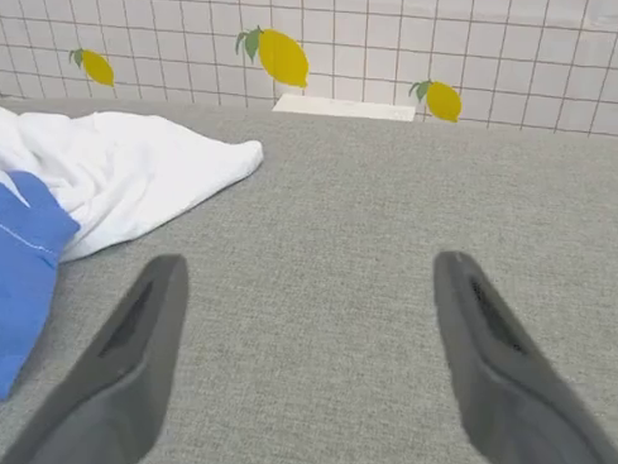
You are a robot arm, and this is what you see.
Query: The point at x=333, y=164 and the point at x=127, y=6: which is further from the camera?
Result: That's the point at x=127, y=6.
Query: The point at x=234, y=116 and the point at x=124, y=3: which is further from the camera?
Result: That's the point at x=124, y=3.
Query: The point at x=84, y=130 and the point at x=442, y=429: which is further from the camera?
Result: That's the point at x=84, y=130.
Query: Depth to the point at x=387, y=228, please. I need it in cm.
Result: It's 34.5 centimetres away.
